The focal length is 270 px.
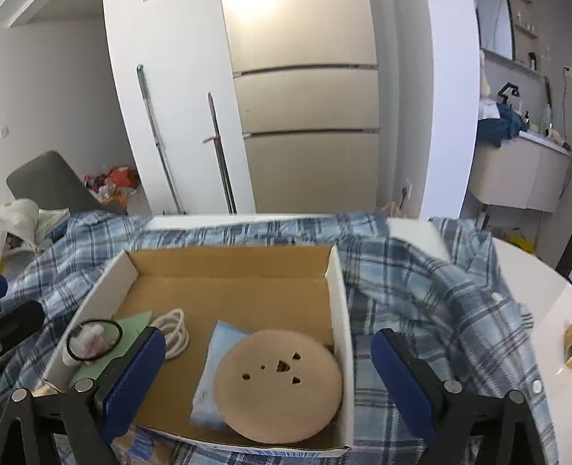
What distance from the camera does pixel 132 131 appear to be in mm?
1457

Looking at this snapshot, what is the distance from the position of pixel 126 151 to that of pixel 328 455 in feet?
11.90

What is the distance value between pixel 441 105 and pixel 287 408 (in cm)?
116.6

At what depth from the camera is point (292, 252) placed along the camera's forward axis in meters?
0.26

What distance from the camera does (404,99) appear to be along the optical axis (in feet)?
3.90

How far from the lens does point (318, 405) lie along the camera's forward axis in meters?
0.13

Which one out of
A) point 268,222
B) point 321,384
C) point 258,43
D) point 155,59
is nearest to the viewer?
point 321,384

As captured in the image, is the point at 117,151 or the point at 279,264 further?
the point at 117,151

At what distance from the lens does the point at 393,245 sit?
271 millimetres

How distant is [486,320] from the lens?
6.41 inches

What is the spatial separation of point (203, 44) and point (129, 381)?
1.60m

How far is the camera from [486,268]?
0.23 m

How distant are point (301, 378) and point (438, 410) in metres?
0.10

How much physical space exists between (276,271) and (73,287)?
0.871 feet

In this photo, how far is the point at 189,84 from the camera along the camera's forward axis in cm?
128.8

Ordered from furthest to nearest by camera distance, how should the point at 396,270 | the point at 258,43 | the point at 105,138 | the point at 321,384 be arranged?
the point at 105,138
the point at 258,43
the point at 396,270
the point at 321,384

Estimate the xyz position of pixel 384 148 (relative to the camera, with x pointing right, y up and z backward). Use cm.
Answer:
(58.7, 50.0, -143.5)

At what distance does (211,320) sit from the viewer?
0.758 feet

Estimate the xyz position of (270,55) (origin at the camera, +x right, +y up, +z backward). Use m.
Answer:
(-0.043, 0.632, -0.786)

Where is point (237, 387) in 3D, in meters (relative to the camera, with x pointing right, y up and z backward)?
(-0.028, -0.093, -0.138)

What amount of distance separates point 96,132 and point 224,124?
2.08 meters

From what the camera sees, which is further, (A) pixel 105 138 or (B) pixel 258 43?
(A) pixel 105 138

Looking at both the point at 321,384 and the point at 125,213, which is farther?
the point at 125,213
